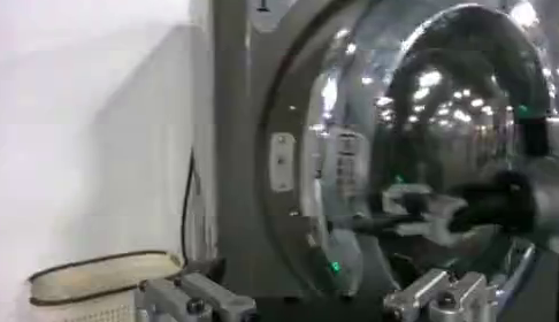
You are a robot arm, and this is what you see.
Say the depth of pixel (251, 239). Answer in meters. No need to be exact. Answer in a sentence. The camera depth at pixel (251, 239) is 0.56 m.
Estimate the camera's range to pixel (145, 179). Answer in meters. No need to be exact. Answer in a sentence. Pixel (145, 179) has a depth from the camera of 1.25 m.
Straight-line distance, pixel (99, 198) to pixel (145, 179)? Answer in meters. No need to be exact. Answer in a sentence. Pixel (99, 198) and pixel (145, 179) are 0.15 m apart.
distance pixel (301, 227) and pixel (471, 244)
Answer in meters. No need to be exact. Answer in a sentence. A straight line from pixel (301, 227) to pixel (471, 244) would be 0.29 m long.
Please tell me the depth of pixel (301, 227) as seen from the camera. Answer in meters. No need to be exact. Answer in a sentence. From the viewpoint of this photo, pixel (301, 227) is 0.58 m away.
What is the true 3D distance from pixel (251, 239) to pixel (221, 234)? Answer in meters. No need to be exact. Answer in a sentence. Going straight from pixel (251, 239) to pixel (221, 234) covers 0.04 m.
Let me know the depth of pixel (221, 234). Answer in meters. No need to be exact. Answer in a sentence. The distance from the camera to pixel (221, 234) is 0.56 m.
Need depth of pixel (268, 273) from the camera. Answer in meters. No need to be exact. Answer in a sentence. Along the camera's viewing axis, pixel (268, 273) is 0.57 m out.
